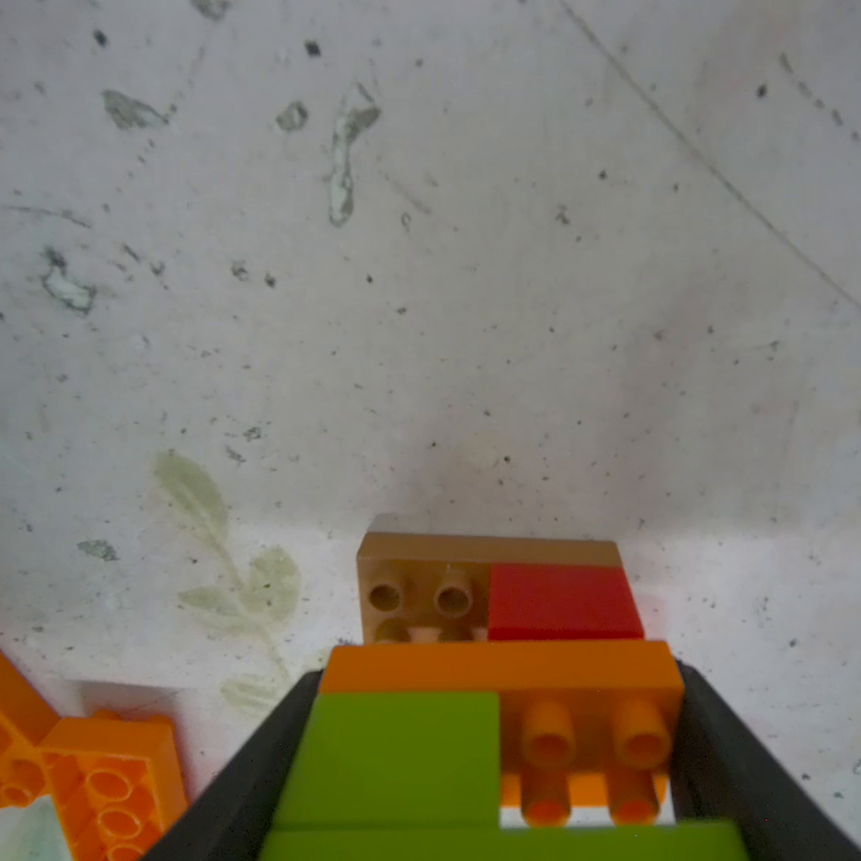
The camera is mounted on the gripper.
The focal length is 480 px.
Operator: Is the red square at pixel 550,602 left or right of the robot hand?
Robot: Right.
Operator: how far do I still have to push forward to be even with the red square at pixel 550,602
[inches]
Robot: 0.6 inches.
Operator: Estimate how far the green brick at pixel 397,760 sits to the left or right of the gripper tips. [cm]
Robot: 1.5 centimeters left.
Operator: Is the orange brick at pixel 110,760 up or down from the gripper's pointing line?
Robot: Down.
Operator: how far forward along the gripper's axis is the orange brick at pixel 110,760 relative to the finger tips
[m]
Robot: 0.020 meters.
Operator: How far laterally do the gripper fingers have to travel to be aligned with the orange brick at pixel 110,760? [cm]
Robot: 11.1 centimeters left.
